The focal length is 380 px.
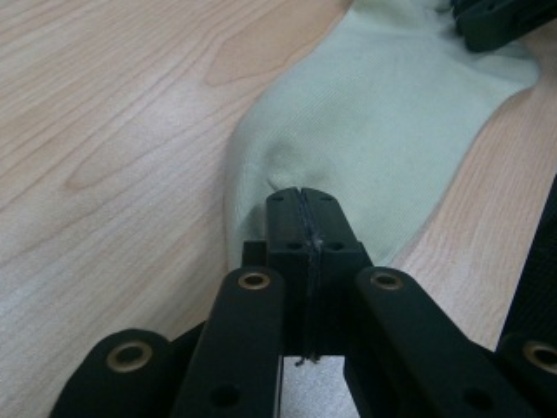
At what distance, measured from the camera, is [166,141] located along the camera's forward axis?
0.387 ft

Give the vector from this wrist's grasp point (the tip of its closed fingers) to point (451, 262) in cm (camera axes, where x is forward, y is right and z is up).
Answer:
(1.3, 5.2, -1.0)

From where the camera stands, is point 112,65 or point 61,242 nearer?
point 61,242

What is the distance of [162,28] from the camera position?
14.0 centimetres

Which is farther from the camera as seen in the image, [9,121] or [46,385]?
[9,121]

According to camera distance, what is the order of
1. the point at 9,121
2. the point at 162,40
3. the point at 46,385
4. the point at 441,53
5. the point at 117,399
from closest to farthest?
1. the point at 117,399
2. the point at 46,385
3. the point at 9,121
4. the point at 162,40
5. the point at 441,53

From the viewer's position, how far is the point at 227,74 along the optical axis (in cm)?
13.8

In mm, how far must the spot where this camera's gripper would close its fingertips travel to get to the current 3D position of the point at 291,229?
32

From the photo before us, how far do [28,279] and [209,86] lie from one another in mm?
83

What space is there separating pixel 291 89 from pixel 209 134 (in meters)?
0.032

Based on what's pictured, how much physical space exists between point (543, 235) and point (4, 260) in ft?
0.695

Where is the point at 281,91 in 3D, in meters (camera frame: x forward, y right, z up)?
(0.128, 0.001, 0.040)

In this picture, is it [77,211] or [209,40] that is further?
[209,40]

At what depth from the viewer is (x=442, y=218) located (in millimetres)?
135

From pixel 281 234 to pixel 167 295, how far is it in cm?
3.9

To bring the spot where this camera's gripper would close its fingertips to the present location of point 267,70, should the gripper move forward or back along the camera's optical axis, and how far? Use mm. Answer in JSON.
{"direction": "forward", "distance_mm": 31}

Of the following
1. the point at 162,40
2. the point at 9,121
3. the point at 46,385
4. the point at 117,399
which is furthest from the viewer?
the point at 162,40

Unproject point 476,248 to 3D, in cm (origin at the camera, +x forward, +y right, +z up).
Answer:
(13.2, 6.8, -1.3)

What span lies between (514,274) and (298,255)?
9.8cm

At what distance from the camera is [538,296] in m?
0.162

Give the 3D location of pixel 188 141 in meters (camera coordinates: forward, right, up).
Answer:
(0.120, -0.029, 0.022)

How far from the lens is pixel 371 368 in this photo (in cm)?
6.5

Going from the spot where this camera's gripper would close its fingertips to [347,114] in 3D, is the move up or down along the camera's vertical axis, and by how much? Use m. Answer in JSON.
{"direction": "up", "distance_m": 0.041}

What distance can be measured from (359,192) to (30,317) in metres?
0.098

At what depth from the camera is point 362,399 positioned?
0.069 meters

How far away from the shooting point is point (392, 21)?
17.2 cm

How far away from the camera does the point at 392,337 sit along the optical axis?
57mm
